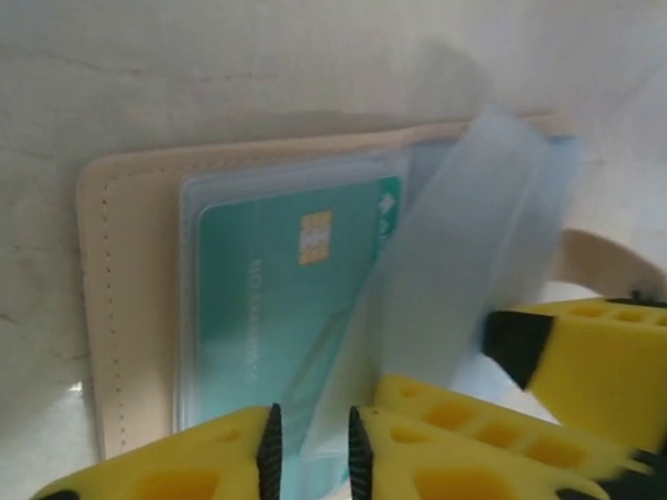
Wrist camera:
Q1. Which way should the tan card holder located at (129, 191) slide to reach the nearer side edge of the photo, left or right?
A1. Left.

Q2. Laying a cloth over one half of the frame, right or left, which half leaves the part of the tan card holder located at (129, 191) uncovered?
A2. Right.

